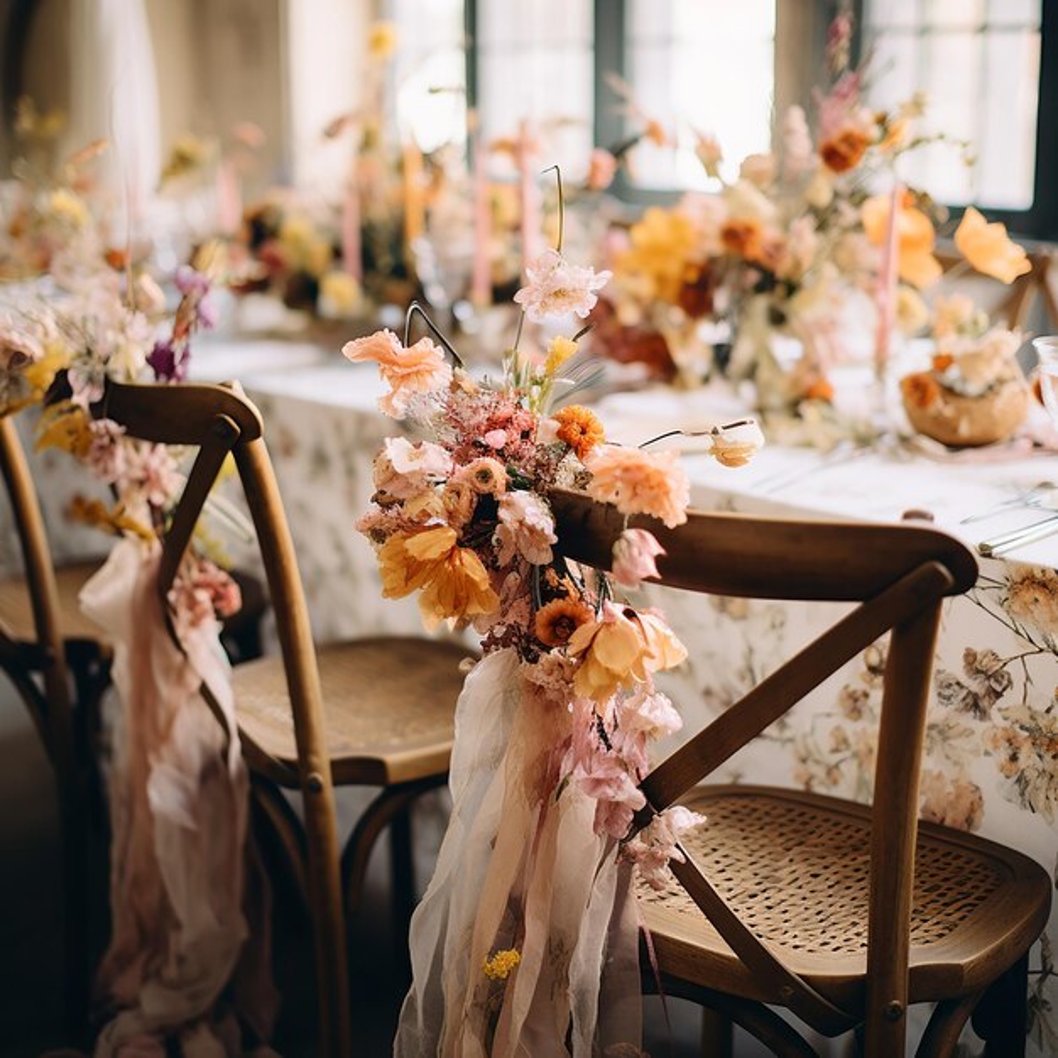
The segment joining the white chiffon fabric @ x=173, y=834 and the bowl of flowers @ x=969, y=381 has a length of 1.17 meters.
The segment joining the wooden chair frame @ x=881, y=609 and the candle @ x=888, y=284 has a length of 1.06 meters.
The segment joining the spot at pixel x=854, y=732 and the spot at pixel x=553, y=474 has a length of 0.67 meters.
